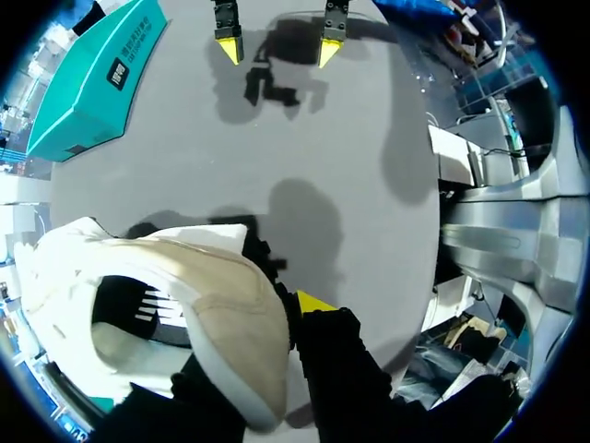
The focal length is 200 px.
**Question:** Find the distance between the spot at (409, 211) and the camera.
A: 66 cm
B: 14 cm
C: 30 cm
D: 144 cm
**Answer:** C

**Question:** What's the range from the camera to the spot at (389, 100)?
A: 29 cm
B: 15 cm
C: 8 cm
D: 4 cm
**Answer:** A

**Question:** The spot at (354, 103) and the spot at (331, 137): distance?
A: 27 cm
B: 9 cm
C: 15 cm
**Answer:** B

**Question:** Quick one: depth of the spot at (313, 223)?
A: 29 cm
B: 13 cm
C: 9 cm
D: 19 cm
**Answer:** A

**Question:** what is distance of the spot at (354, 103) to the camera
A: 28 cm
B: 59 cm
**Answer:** A

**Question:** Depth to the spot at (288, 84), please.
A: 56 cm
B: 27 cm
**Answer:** B

